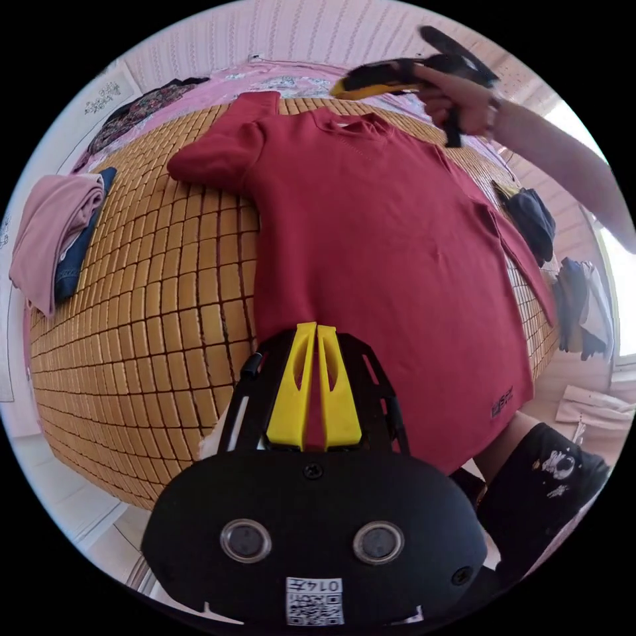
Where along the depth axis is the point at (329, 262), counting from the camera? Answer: Approximately 17.1 cm
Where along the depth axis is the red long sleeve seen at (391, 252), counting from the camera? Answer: Approximately 18.7 cm
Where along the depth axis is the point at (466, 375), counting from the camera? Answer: Approximately 18.5 cm
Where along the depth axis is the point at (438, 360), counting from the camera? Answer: Approximately 18.1 cm
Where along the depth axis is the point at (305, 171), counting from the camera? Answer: Approximately 17.5 cm
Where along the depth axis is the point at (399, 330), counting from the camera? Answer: Approximately 17.7 cm
